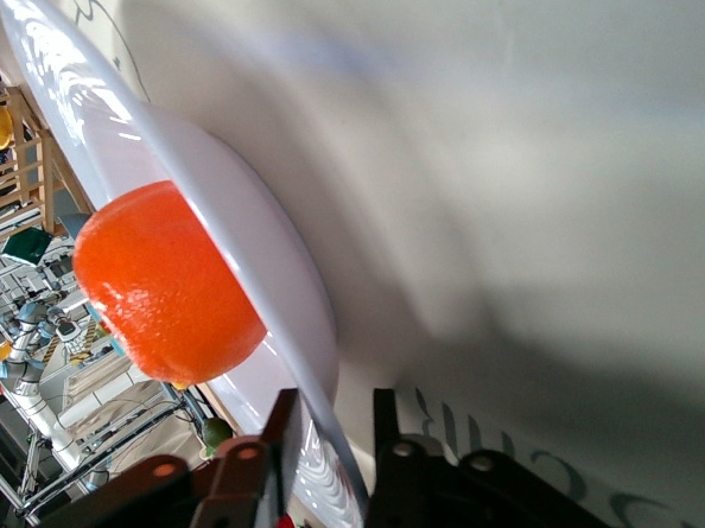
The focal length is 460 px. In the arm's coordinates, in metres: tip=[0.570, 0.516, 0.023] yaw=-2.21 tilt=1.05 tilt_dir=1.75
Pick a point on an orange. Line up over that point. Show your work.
Orange: at (153, 273)
Spot straight below the gripper: (370, 383)
Offset right in the picture ≈ -0.052 m
Offset up in the picture ≈ 0.053 m
Picture right, in the arm's axes = (cos(yaw), sin(yaw)) = (cos(-2.21), sin(-2.21)) = (-0.597, -0.803)
Picture up, in the arm's axes = (-sin(yaw), cos(yaw)) = (0.803, -0.597)
Move = offset right × picture right + offset up × picture up = -0.052 × (-0.597, -0.803) + 0.053 × (0.803, -0.597) = (0.074, 0.010) m
Goal = tip + move = (0.570, 0.516) + (0.074, 0.010) = (0.644, 0.526) m
Distance to move = √(0.074² + 0.010²) = 0.075 m
Lined up before moving (within 0.02 m)? 0.075 ≥ 0.02, so no
